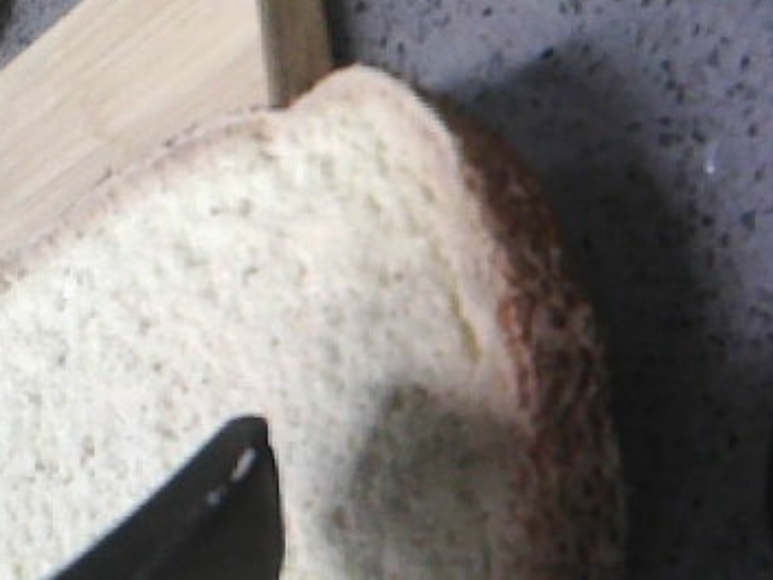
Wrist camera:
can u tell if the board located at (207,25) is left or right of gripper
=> left
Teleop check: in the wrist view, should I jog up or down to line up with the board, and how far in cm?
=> up: 3 centimeters
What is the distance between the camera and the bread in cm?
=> 14 centimeters
